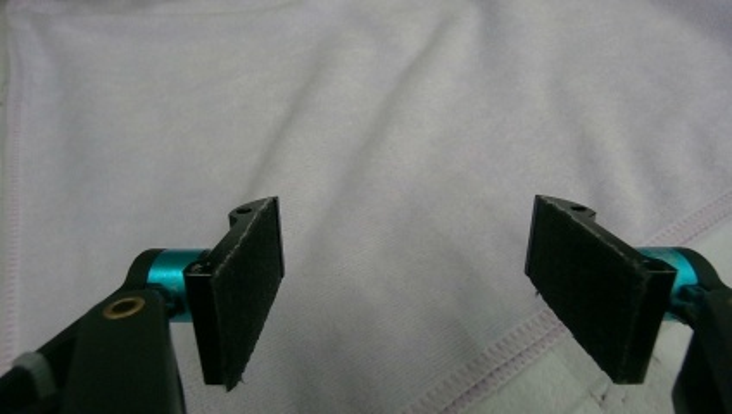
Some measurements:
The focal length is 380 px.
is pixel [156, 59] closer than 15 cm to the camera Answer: no
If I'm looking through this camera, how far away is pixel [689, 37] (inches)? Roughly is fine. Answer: Looks like 8 in.
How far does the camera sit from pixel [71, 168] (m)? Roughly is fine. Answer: About 0.18 m.
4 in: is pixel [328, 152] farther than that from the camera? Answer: yes
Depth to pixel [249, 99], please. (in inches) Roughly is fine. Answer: The camera is 8 in from pixel [249, 99].
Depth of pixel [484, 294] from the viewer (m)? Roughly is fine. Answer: Approximately 0.13 m.
